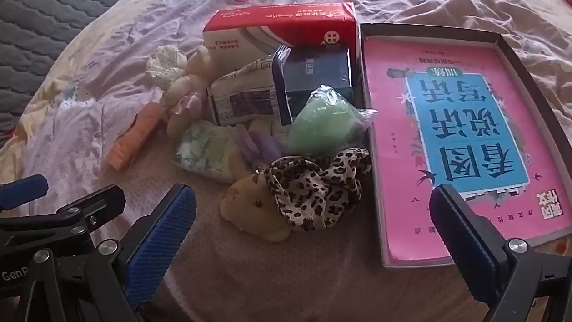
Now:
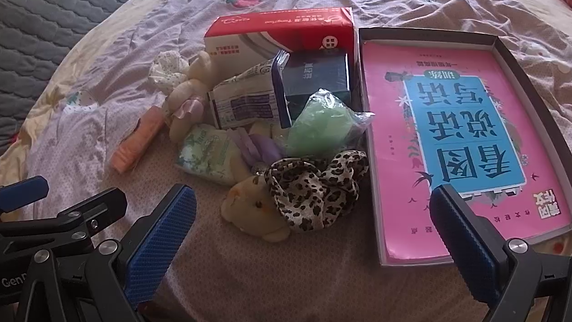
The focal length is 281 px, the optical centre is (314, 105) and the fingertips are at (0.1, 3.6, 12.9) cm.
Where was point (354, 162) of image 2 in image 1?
[357, 160]
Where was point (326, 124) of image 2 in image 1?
[328, 121]
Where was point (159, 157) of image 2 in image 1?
[156, 154]
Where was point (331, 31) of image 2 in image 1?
[333, 26]
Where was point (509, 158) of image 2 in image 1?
[512, 157]
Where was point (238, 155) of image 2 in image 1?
[237, 152]
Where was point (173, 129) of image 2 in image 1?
[170, 125]
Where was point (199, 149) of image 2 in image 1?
[197, 146]
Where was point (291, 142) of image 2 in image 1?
[292, 140]
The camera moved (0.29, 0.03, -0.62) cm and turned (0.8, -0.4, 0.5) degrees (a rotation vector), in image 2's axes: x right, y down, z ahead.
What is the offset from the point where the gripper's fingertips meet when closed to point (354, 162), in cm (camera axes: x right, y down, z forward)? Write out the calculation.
Same point in image 1: (357, 160)
Lens distortion: small
With the camera's turn undone = (357, 160) rotated by (-0.8, 0.4, -0.5) degrees = (360, 164)
Disparity in x = 360 − 354 = 6 px, too small to triangulate
Estimated depth ≈ 20.4 cm
Right of the camera = (x − centre x) × depth / focal length = (354 − 314) × 20.4 / 281 = 2.9 cm
Down from the camera = (y − centre y) × depth / focal length = (162 − 105) × 20.4 / 281 = 4.1 cm
Offset = (right, down, depth) − fingertips = (2.9, 4.1, 20.4) − (0.1, 3.6, 12.9) = (2.8, 0.5, 7.5) cm
Is that point where the fingertips would close? no
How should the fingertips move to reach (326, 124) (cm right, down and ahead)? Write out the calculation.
Same point in image 1: (328, 121)
Lens distortion: small
With the camera's turn undone = (328, 121) rotated by (-0.8, 0.4, -0.5) degrees = (330, 125)
Disparity in x = 330 − 326 = 4 px, too small to triangulate
Estimated depth ≈ 22.0 cm
Right of the camera = (x − centre x) × depth / focal length = (326 − 314) × 22.0 / 281 = 0.9 cm
Down from the camera = (y − centre y) × depth / focal length = (124 − 105) × 22.0 / 281 = 1.5 cm
Offset = (right, down, depth) − fingertips = (0.9, 1.5, 22.0) − (0.1, 3.6, 12.9) = (0.8, -2.1, 9.1) cm
Is that point where the fingertips would close? no
